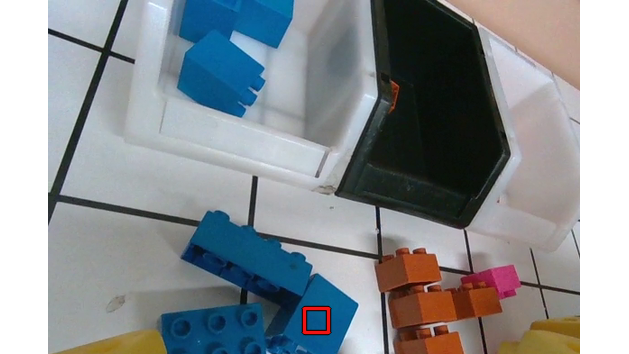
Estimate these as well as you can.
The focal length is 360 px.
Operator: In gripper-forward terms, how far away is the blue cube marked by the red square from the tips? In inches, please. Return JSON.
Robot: {"value_in": 2.9}
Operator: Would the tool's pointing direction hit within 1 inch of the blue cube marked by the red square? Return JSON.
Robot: {"value": false}
